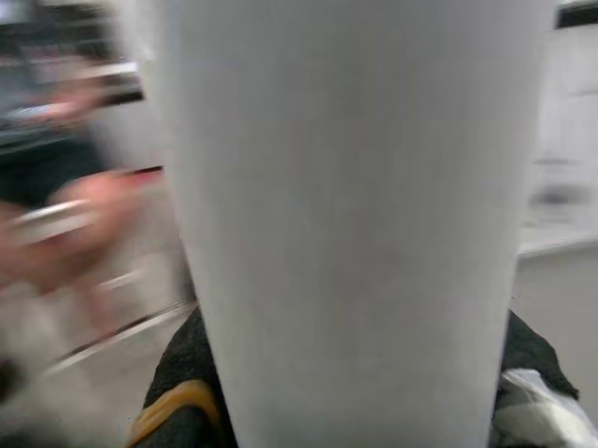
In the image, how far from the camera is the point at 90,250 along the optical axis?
0.884 m

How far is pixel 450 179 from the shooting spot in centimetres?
4.5

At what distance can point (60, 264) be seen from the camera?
2.839 feet

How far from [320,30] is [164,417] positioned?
0.196ft

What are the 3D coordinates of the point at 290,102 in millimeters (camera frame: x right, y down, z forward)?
(-1, -13, 42)

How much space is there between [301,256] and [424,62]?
2.6 cm

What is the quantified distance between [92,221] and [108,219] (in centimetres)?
3.4

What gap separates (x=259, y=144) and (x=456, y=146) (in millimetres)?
23

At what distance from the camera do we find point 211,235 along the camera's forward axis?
0.052 metres

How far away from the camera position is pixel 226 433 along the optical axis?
62 millimetres

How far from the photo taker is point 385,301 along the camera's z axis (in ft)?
0.162

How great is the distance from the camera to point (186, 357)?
2.51 inches

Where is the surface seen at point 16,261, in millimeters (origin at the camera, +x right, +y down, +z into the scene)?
(-635, 94, 840)

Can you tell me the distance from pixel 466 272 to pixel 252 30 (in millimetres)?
40

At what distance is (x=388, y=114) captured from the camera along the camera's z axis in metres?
0.042

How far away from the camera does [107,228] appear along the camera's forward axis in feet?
2.899

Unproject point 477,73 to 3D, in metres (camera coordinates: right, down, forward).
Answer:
(0.020, -0.016, 0.042)
